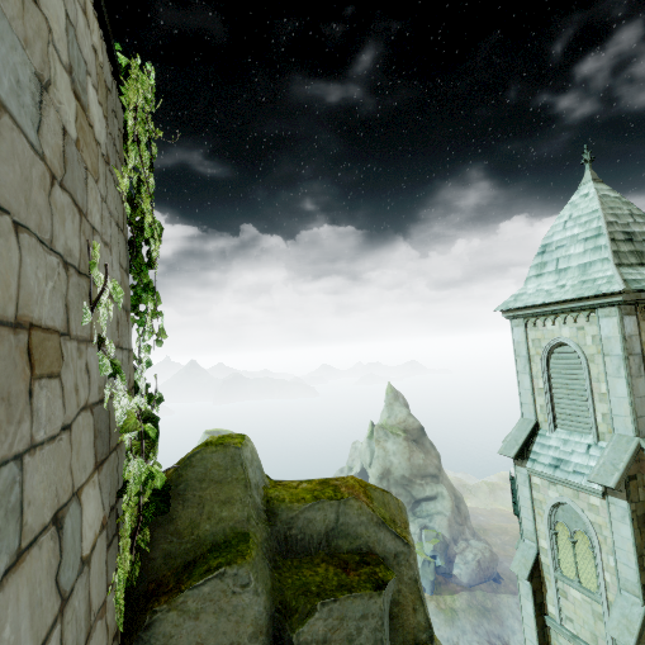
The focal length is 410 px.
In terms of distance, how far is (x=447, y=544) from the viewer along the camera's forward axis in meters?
63.1

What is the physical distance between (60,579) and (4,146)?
63.9 inches

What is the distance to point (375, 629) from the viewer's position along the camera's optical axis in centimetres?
278

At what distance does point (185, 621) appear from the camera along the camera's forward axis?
257 centimetres

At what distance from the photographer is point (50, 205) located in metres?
1.71

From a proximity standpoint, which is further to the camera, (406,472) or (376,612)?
(406,472)

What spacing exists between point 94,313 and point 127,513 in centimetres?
133

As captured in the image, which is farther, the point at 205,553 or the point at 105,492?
the point at 205,553

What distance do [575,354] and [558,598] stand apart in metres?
9.54

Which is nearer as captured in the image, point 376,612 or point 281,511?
point 376,612

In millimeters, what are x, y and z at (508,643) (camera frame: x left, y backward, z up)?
(-24488, -54371, -42194)

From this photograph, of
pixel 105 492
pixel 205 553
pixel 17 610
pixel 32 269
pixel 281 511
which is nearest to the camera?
pixel 17 610

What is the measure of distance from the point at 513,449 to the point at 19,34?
19139 millimetres

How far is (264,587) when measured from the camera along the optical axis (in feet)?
9.13

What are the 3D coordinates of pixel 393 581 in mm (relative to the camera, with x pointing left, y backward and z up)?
(-515, -2998, -1886)

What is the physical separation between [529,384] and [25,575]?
19.2 meters

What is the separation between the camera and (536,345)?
1720cm

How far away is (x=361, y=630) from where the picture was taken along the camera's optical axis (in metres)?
2.77

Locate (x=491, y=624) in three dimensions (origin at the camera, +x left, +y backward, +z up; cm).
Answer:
(-2272, -5570, -4071)

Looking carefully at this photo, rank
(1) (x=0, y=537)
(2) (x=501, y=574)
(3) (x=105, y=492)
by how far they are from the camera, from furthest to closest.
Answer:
(2) (x=501, y=574)
(3) (x=105, y=492)
(1) (x=0, y=537)

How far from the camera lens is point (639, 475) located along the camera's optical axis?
1343 centimetres

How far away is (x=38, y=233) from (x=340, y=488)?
2953 millimetres

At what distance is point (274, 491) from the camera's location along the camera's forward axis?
11.3 ft
